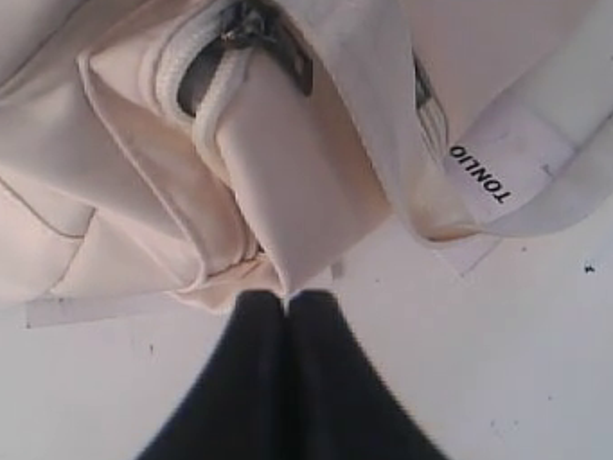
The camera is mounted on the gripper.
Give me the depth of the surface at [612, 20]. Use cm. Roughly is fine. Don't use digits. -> Thirty-six centimetres
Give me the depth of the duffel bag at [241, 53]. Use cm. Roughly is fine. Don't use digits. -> Nineteen centimetres
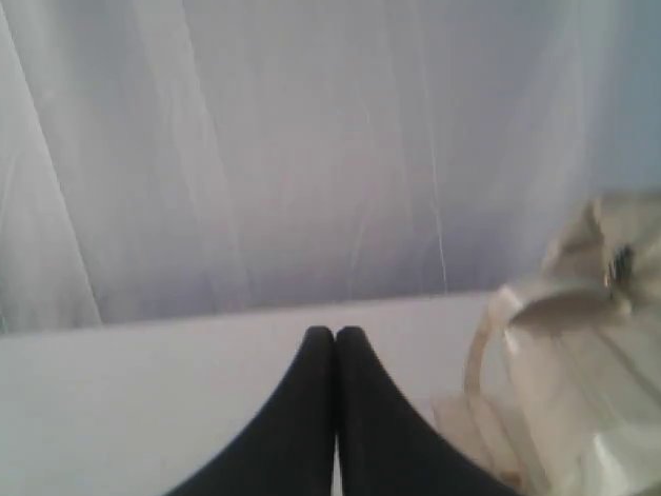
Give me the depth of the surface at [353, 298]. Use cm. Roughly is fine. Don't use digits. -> Seventy-three centimetres
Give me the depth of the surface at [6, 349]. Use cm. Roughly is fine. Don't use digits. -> Seventy-two centimetres
